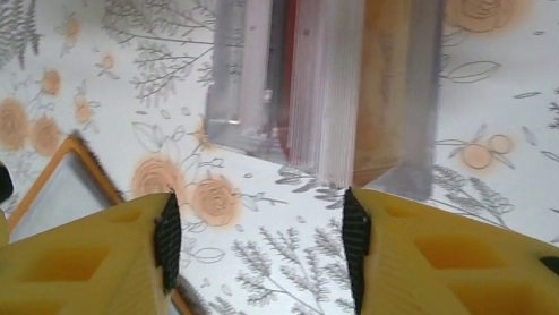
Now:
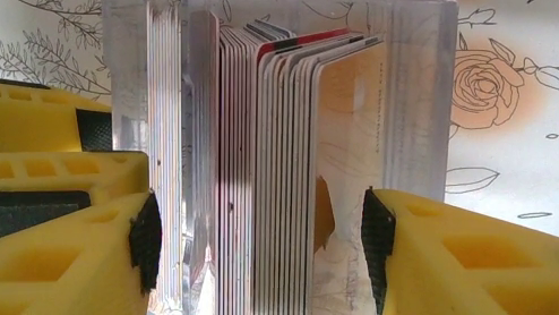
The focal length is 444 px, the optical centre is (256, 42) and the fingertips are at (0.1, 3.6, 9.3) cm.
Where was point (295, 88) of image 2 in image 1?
out of view
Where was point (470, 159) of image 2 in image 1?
[477, 55]
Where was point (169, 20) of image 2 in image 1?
out of view
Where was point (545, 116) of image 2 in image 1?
[533, 18]
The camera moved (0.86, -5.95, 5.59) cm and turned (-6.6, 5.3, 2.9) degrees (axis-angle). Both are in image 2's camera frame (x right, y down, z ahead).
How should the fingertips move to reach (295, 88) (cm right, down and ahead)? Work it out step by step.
Same point in image 1: out of view, so can't triangulate
Estimated depth ~ 8.0 cm
Right of the camera = (x - centre x) * depth / focal length = (295 - 256) * 8.0 / 444 = 0.7 cm
Down from the camera = (y - centre y) * depth / focal length = (88 - 42) * 8.0 / 444 = 0.8 cm
Offset = (right, down, depth) - fingertips = (0.7, 0.8, 8.0) - (0.1, 3.6, 9.3) = (0.6, -2.8, -1.3) cm
If I closed now, would that point be between the fingertips? no
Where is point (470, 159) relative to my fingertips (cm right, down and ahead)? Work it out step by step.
Same point in image 1: (477, 55)
Lens distortion: small
With the camera's turn undone = (477, 55) rotated by (6.6, -5.3, -2.9) degrees = (428, -6)
Disparity in y = -6 - 159 = -165 px
Pixels from centre = -6 - 42 = -48 px
Depth = (focal length * move down - pixels from centre * move ahead) / disparity = (444 * (-5.95) - (-48) * 5.59) / (-165) = (-2641.8 - (-268.32)) / (-165) = -2373.48 / (-165) = 14.4 cm
Right of the camera = (x - centre x) * depth / focal length = (470 - 256) * 14.4 / 444 = 6.9 cm
Down from the camera = (y - centre y) * depth / focal length = (159 - 42) * 14.4 / 444 = 3.8 cm
Offset = (right, down, depth) - fingertips = (6.9, 3.8, 14.4) - (0.1, 3.6, 9.3) = (6.8, 0.2, 5.1) cm
If I closed now, would that point be between the fingertips? no
